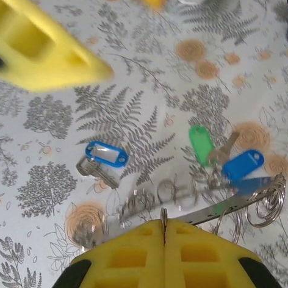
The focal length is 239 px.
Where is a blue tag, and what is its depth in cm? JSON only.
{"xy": [243, 165], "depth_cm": 24.5}
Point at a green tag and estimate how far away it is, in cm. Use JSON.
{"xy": [201, 144], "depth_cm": 26.1}
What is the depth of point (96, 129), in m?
0.28
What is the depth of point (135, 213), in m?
0.23
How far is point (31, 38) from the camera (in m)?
0.08
